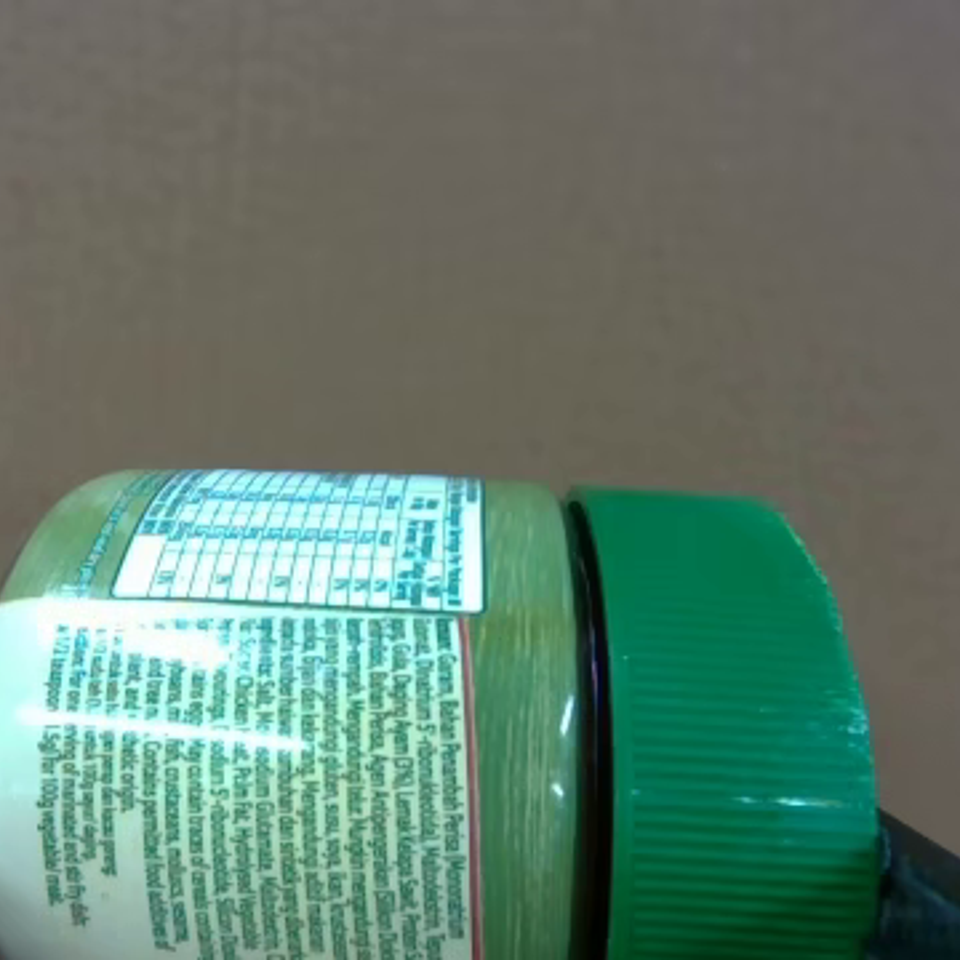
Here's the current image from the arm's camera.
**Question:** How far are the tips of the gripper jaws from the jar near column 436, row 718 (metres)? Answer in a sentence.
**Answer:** The Euclidean distance from the gripper fingertips to the jar near column 436, row 718 is 0.028 m.

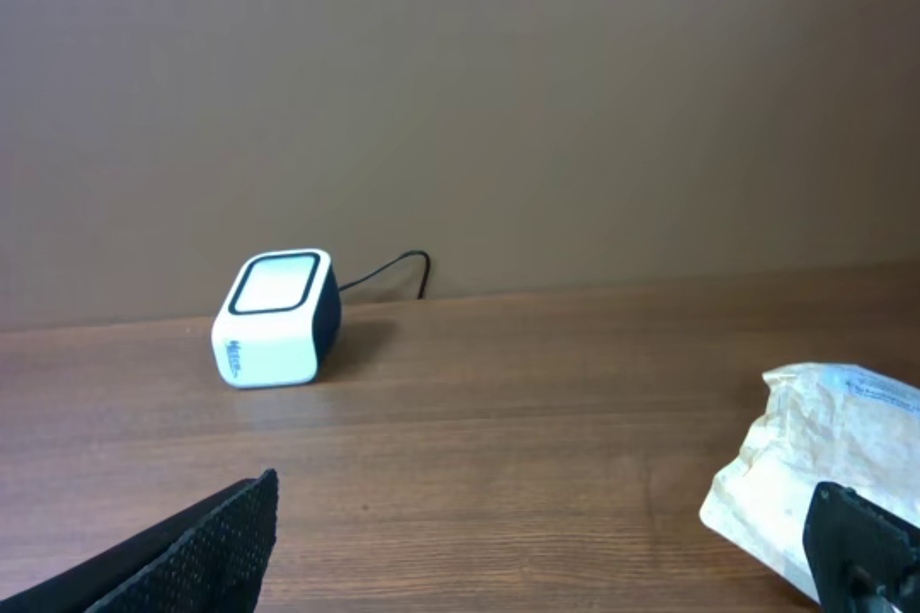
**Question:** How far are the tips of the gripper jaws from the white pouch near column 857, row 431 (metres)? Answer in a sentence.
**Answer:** The Euclidean distance from the gripper fingertips to the white pouch near column 857, row 431 is 0.309 m.

